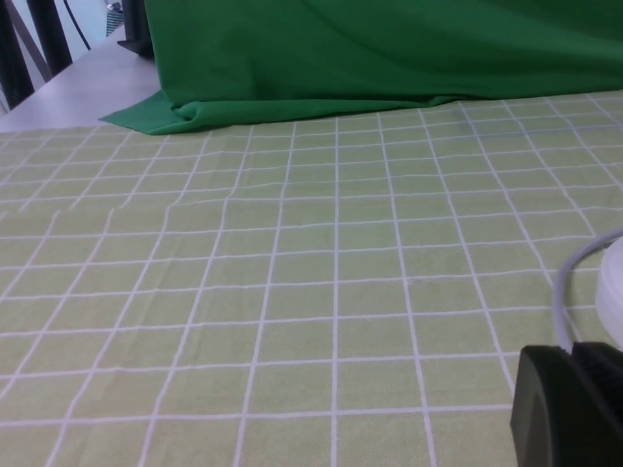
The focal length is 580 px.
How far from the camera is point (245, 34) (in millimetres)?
684

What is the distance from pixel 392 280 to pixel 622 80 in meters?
0.432

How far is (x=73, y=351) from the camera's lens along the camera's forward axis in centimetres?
38.1

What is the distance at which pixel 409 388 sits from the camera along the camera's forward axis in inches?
12.58

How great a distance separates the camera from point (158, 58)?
706mm

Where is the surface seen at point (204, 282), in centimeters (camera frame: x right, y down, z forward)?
(-7.7, 3.5, 42.8)

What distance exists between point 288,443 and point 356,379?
5.4 cm

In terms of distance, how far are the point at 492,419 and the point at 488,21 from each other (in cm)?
48.5

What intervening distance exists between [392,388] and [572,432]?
0.241 metres

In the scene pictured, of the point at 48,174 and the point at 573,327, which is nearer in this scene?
the point at 573,327

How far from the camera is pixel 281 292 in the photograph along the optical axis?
40.8cm

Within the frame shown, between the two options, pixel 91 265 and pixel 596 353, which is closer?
pixel 596 353

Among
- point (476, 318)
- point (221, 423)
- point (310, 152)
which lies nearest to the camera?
point (221, 423)

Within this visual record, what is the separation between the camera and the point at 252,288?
0.415 m

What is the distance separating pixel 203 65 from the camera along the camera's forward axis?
70.5 cm

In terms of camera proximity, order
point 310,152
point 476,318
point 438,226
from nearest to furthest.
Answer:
1. point 476,318
2. point 438,226
3. point 310,152

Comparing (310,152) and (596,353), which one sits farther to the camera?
(310,152)

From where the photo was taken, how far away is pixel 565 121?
59.6 cm

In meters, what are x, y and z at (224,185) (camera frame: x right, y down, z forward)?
(-0.083, -0.045, 0.563)

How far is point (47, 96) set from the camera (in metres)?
0.856

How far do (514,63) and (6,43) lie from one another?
0.763 metres

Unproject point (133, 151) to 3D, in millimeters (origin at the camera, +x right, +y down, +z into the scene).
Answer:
(-194, -90, 655)

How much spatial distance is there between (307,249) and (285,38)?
33.3 cm
